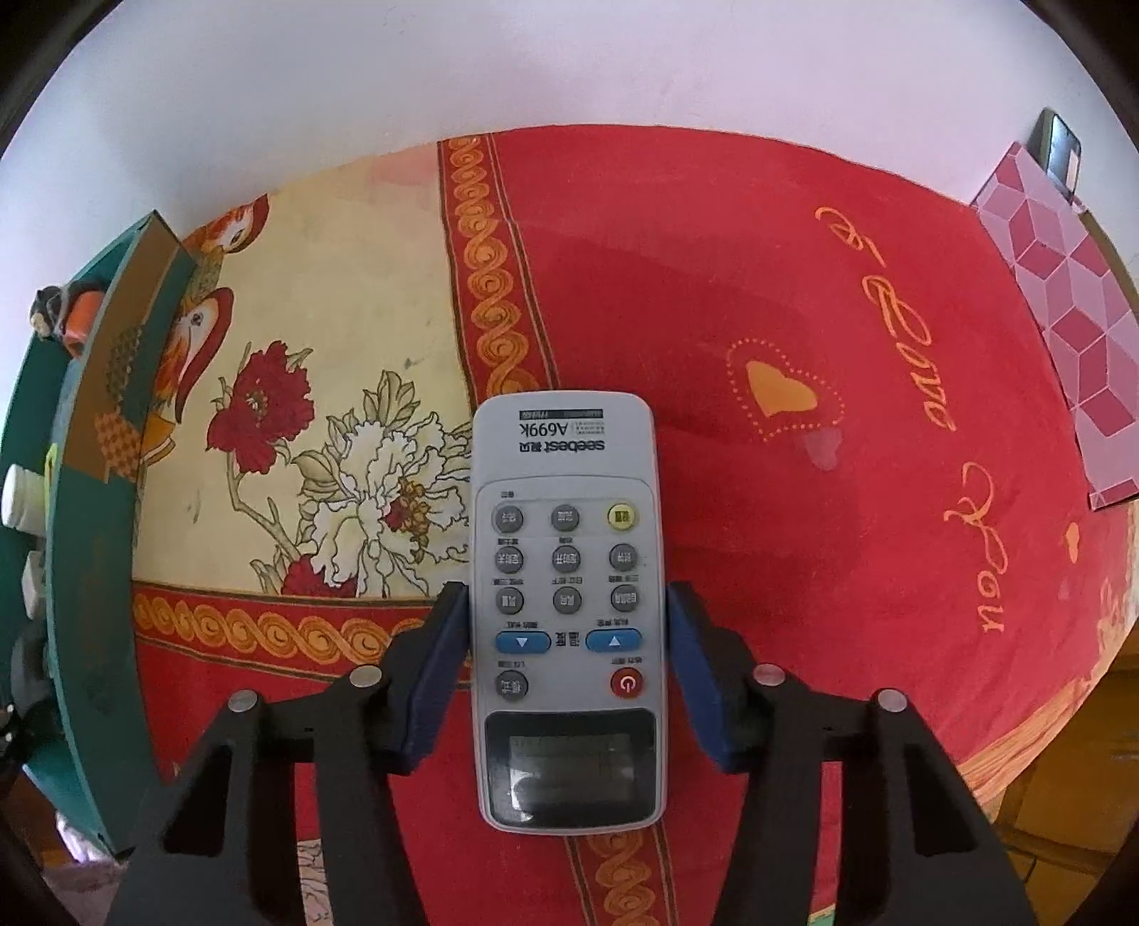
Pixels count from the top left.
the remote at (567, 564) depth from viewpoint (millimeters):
111
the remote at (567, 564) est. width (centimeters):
5.0
